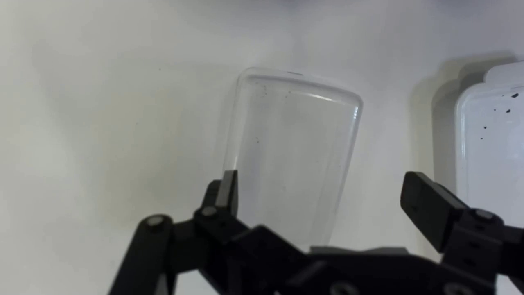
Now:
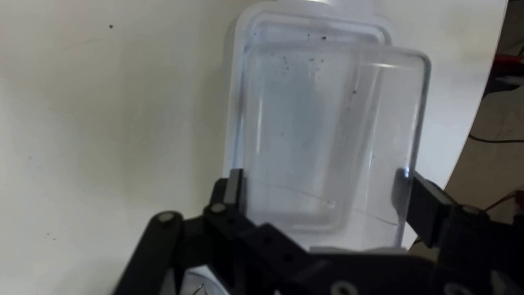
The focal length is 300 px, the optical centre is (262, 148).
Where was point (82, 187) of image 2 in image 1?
hidden
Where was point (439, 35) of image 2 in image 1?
out of view
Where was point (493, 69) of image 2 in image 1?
out of view
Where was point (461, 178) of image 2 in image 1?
out of view
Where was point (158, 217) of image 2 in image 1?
on the gripper
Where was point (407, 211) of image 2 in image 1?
on the gripper
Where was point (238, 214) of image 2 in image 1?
on the gripper
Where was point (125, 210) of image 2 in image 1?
hidden
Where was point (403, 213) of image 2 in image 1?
on the gripper
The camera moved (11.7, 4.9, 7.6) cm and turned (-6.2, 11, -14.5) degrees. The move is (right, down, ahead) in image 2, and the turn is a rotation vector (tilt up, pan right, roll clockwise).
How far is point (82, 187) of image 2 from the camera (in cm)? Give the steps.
In image 1: hidden, so can't triangulate
Depth by eye ≈ 21.5 cm
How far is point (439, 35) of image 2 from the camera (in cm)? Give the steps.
In image 1: out of view, so can't triangulate
Depth by eye ≈ 20.5 cm
